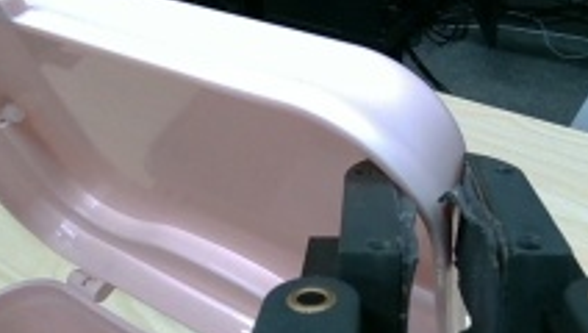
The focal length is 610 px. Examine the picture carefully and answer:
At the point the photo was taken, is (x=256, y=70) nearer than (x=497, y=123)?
Yes

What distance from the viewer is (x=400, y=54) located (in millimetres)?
1843

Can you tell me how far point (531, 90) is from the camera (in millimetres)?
1650

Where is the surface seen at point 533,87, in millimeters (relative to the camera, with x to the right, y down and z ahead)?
(694, -229, 1664)

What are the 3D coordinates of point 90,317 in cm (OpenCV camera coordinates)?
(-9.1, 6.9, 29.0)

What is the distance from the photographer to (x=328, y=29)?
1.735m

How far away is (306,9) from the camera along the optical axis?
67.79 inches

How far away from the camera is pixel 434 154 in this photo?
0.101 m

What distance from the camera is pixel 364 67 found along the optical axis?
101 mm

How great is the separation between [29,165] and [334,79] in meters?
0.185

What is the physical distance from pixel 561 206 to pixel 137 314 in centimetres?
32.9

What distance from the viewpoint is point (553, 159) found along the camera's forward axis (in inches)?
19.86

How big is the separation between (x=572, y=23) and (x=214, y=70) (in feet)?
6.887

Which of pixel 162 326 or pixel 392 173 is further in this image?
pixel 162 326

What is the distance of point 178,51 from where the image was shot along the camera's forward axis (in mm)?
106

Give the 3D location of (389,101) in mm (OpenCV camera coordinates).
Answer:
(16, -11, 98)

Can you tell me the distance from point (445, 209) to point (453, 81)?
1.709 m

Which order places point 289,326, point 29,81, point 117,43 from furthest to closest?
point 29,81 > point 117,43 > point 289,326

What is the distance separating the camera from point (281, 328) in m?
0.064

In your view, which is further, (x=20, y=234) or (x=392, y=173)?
(x=20, y=234)

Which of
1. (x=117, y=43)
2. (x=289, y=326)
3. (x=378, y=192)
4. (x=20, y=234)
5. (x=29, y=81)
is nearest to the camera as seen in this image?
(x=289, y=326)

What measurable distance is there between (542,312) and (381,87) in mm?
44
